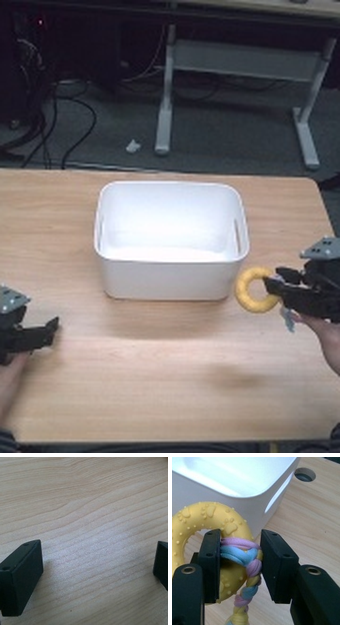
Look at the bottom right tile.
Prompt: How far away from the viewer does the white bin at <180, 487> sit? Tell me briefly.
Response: Looks like 18.9 cm.

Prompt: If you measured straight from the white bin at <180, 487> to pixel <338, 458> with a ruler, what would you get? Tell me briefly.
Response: I'd say 174.7 cm.

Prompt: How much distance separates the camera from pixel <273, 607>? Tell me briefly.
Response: It's roughly 26.1 cm from the lens.

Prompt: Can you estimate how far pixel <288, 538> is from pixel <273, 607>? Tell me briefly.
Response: Around 12.6 cm, point to point.

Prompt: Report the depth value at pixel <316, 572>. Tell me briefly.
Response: 7.6 cm.

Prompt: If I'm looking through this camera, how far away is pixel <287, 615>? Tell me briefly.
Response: Pixel <287, 615> sits about 25.9 cm away.

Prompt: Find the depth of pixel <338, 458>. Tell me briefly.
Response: 160.0 cm.

